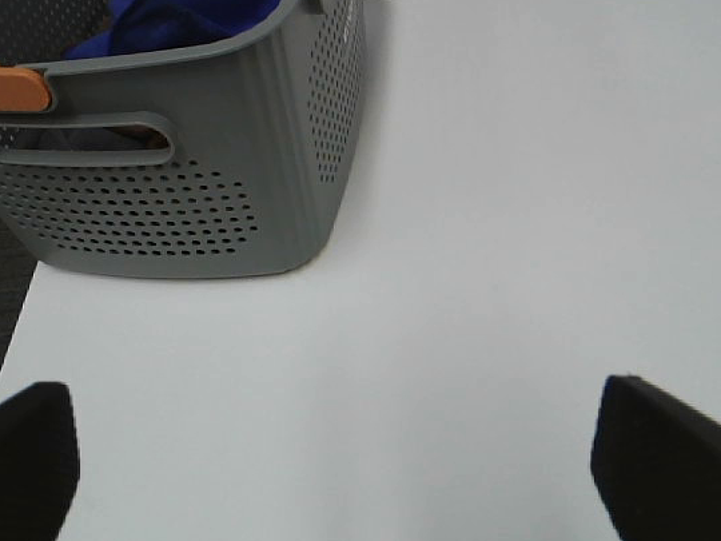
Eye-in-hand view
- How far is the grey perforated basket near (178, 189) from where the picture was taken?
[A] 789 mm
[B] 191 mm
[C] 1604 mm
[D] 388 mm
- [D] 388 mm
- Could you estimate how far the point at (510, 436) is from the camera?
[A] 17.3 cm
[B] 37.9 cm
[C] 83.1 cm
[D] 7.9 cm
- [B] 37.9 cm
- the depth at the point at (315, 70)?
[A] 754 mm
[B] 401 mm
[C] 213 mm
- [B] 401 mm
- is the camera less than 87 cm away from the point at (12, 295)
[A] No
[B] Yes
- [A] No
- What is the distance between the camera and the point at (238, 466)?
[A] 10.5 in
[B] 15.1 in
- [B] 15.1 in
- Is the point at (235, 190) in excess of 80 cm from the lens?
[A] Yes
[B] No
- [B] No
